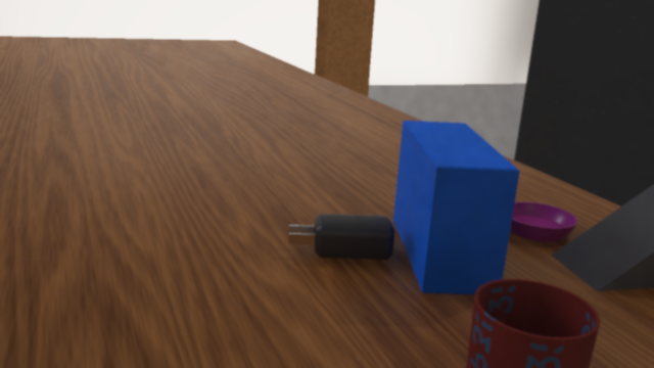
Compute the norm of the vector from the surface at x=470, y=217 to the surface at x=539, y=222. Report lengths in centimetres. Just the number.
14.1
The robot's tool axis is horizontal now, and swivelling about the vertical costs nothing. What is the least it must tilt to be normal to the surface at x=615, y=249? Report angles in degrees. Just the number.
54
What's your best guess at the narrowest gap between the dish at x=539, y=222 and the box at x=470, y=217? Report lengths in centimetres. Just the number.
3.1
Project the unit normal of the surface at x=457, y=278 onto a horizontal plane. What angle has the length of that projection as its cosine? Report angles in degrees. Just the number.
0
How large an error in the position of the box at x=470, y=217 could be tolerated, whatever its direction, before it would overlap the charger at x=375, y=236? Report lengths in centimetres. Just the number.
1.0
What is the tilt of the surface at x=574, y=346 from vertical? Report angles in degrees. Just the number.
1
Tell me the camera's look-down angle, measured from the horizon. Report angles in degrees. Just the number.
18
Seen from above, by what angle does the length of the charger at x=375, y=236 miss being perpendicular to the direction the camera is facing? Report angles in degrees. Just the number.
3
